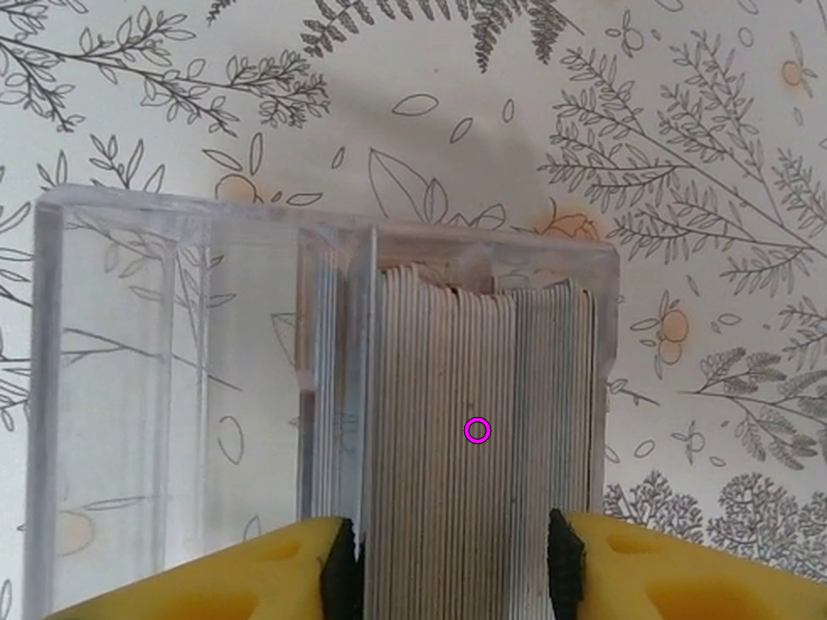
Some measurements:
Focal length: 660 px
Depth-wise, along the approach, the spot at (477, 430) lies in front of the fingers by 0.016 m.
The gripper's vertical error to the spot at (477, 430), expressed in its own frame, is 0.008 m up.
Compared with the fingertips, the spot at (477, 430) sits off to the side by 0.004 m to the right.
